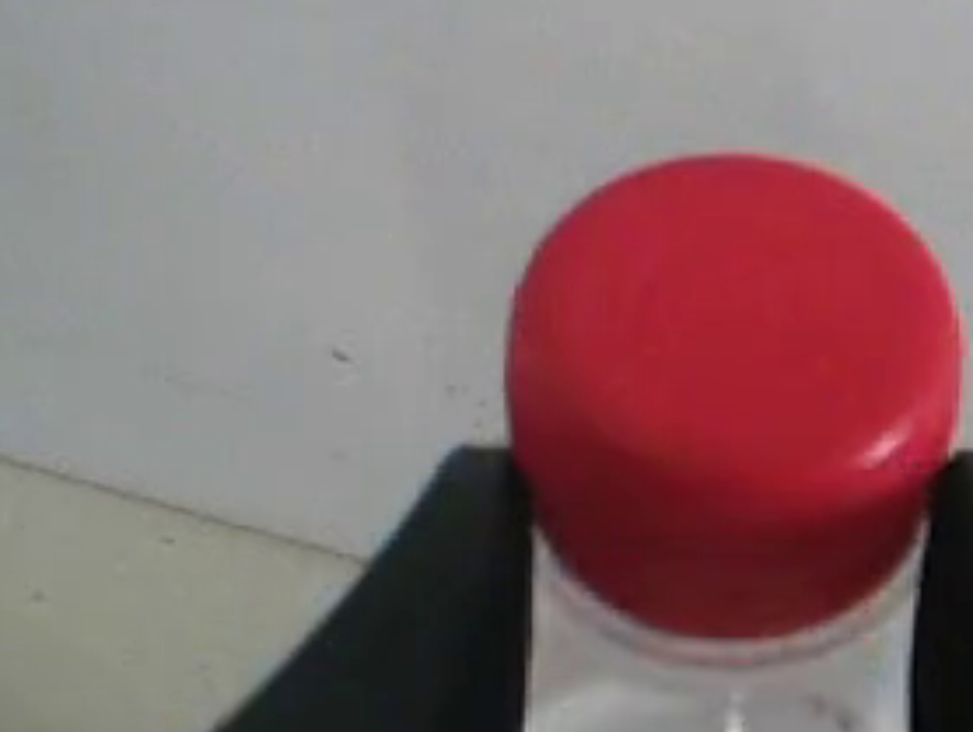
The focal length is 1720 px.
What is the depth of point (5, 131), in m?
0.31
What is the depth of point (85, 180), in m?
0.31
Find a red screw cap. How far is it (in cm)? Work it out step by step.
Position in the image: (733, 387)
Edges: (509, 397), (960, 397)
Apparent size = 960 − 509 = 451 px
Actual size ≈ 2.9 cm
Distance = focal length × actual size ÷ apparent size = 1720 × 2.9 ÷ 451 = 11.1 cm
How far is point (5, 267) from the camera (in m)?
0.34
